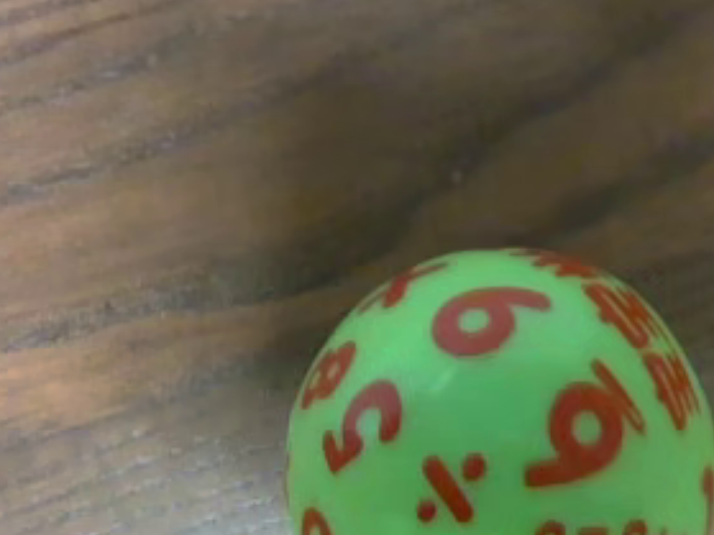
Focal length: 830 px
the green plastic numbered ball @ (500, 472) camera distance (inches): 3.7
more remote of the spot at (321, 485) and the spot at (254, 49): spot at (254, 49)
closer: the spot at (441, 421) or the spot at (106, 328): spot at (441, 421)
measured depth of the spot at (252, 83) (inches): 7.0
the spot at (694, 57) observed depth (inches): 6.5
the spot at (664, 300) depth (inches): 6.2
